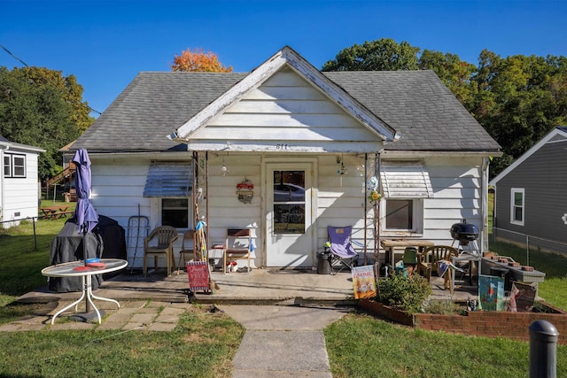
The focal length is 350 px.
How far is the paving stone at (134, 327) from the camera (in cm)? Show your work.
Edge pixels: (123, 326), (146, 326)
Physical size: about 32.8 cm
Size in pixels = 146 - 123 = 23 px
Distance = focal length * physical size / size in pixels = 350 * 32.8 / 23 = 499.1 cm
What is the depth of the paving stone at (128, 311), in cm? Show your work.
Edge pixels: (116, 312), (141, 307)
Physical size: about 42.5 cm
Size in pixels = sqrt((141 - 116)^2 + (312 - 307)^2) = 25 px
Distance = focal length * physical size / size in pixels = 350 * 42.5 / 25 = 595.0 cm
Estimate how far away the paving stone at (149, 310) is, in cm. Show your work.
Edge pixels: (139, 310), (158, 310)
Physical size: about 32.5 cm
Size in pixels = 158 - 139 = 19 px
Distance = focal length * physical size / size in pixels = 350 * 32.5 / 19 = 598.7 cm
